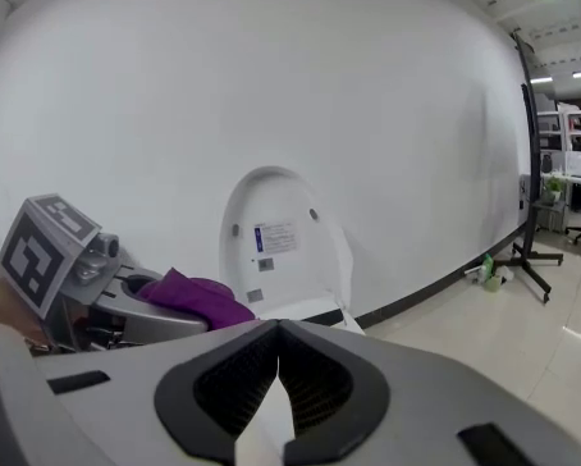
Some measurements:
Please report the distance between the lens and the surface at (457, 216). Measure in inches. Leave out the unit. 44.9
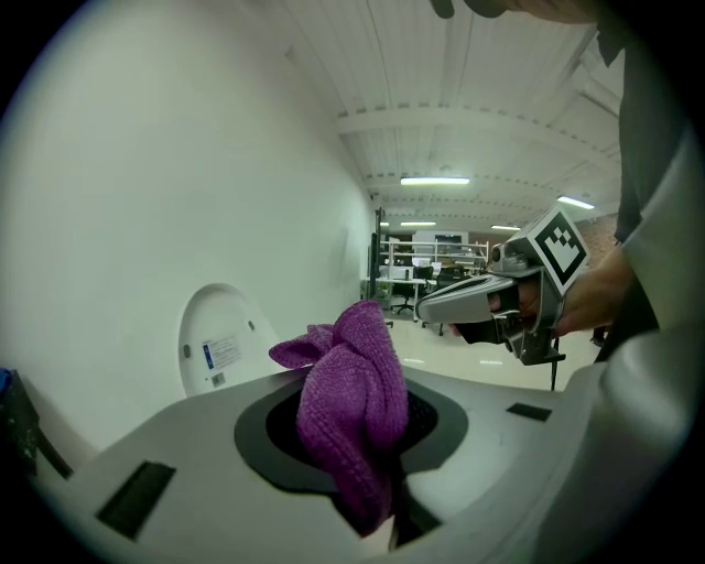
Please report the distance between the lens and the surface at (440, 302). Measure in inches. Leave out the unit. 6.4
